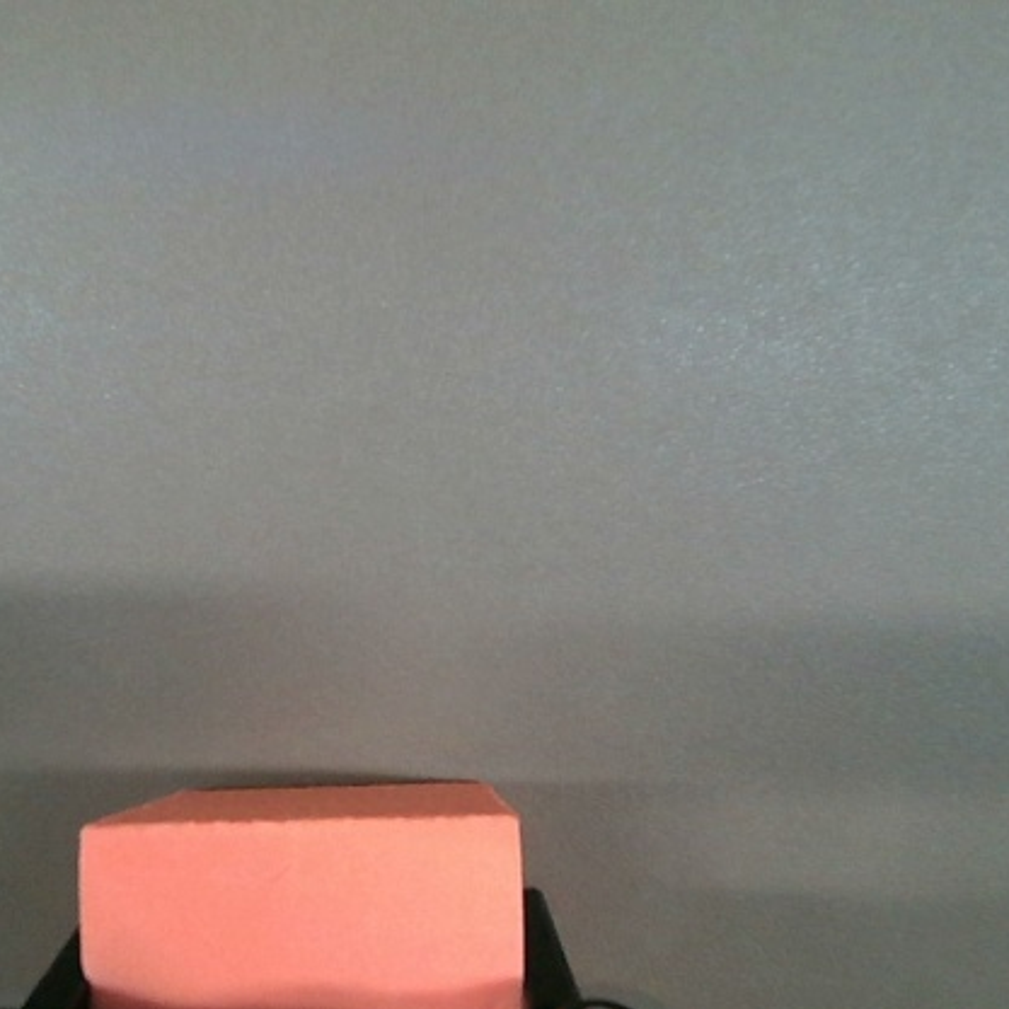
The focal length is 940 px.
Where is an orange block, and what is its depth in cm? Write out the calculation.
Position in the image: (306, 949)
Edges: (89, 977), (522, 971)
Span in the image = sqrt((522 - 89)**2 + (977 - 971)**2) = 433 px
Actual span ~ 5.5 cm
Distance from the camera = focal length * actual span / span in the image = 940 * 5.5 / 433 = 11.9 cm
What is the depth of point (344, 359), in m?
0.175
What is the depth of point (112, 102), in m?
0.171
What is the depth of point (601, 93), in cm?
16.9
